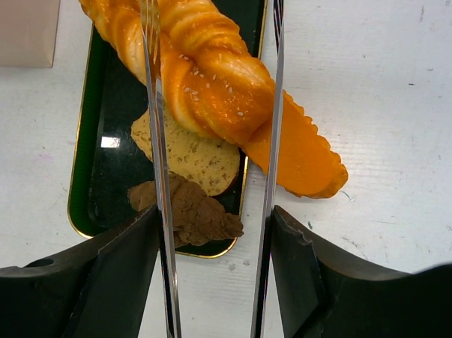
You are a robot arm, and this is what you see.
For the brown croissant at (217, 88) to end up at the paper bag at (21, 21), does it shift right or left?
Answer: left
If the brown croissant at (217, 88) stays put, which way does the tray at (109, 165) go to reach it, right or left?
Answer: right
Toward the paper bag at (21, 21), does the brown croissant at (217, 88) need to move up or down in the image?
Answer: up
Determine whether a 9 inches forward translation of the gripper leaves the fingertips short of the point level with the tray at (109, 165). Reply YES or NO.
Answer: NO
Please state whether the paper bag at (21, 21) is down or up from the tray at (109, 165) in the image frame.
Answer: up
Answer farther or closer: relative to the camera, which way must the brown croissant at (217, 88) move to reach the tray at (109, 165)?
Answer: farther
